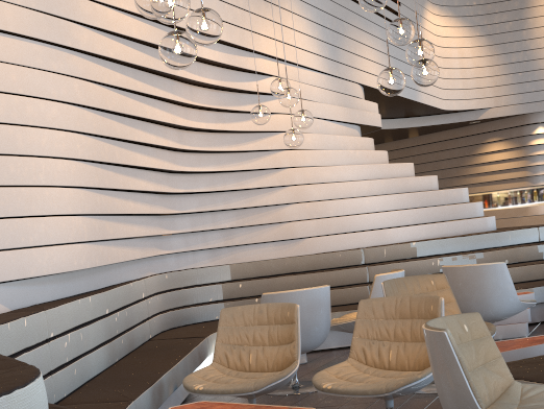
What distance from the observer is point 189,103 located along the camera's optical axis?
786 centimetres

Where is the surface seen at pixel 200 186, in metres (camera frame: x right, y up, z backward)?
(-0.67, 0.17, -8.58)

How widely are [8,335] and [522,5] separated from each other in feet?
45.8

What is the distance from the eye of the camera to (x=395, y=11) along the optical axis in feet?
45.2

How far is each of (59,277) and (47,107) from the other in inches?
43.0

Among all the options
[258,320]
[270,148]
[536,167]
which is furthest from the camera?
[536,167]

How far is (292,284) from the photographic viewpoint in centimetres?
917

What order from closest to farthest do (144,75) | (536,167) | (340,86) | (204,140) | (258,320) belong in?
(258,320)
(144,75)
(204,140)
(340,86)
(536,167)

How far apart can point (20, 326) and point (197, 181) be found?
4.16 metres

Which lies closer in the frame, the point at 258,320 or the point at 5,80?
the point at 5,80

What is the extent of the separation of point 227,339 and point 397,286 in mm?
1592

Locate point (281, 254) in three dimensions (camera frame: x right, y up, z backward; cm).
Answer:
(10, -50, -928)

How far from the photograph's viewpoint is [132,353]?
22.9 feet

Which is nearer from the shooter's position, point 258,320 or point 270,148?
point 258,320

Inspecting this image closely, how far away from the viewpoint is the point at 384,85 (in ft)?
18.1

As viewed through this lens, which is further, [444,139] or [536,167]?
[444,139]

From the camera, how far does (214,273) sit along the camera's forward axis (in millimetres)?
9003

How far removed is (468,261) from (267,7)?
3.34 meters

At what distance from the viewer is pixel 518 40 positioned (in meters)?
16.5

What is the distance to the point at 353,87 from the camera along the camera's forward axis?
37.6 ft

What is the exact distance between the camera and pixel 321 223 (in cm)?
948

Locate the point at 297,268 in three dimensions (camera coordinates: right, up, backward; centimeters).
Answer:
(25, -65, -930)

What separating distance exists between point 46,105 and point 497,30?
1236 centimetres
